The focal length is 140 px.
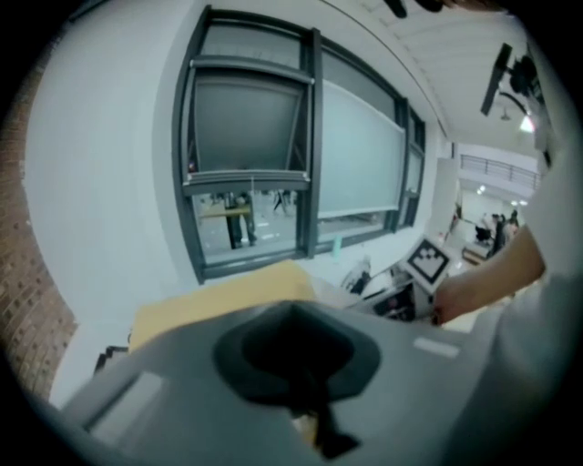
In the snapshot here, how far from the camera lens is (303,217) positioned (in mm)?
1131

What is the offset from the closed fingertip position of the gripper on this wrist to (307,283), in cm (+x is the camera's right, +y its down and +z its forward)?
(4.5, 12.2, 34.2)

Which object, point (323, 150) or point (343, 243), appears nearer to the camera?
point (323, 150)

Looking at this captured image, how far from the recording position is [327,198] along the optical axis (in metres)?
1.168

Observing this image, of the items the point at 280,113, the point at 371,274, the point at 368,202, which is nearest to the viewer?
the point at 280,113

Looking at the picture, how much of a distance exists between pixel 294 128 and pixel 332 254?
116.2 centimetres

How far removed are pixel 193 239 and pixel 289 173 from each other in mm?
778

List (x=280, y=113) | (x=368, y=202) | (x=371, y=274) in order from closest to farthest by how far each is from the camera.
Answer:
1. (x=280, y=113)
2. (x=371, y=274)
3. (x=368, y=202)

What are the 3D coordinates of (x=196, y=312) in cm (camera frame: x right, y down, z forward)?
(-27.6, 23.2, 31.5)

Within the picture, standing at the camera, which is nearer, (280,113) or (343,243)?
(280,113)

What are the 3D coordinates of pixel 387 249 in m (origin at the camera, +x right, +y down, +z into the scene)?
(1.140, 0.210, 1.442)

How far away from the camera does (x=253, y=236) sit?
202.2cm

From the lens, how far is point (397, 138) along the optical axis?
1258 mm

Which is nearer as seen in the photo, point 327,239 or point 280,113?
point 280,113

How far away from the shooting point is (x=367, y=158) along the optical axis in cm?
119.1

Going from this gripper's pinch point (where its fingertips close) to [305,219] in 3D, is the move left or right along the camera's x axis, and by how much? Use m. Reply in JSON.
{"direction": "right", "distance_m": 0.104}

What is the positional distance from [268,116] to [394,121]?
1613 millimetres

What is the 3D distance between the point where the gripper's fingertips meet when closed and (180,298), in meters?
0.473

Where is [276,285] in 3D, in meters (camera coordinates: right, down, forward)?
(-0.052, 0.178, 0.441)

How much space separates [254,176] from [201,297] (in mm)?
714

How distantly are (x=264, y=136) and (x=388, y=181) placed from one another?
148.5 cm

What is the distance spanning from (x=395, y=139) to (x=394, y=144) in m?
0.068

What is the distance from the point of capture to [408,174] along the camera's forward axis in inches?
58.98

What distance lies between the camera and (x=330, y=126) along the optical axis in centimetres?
93.7

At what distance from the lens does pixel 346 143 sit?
41.19 inches

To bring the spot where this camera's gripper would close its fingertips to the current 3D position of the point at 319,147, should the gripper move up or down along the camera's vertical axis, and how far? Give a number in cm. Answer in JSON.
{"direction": "up", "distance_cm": 66.9}

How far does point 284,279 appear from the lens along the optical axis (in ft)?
1.528
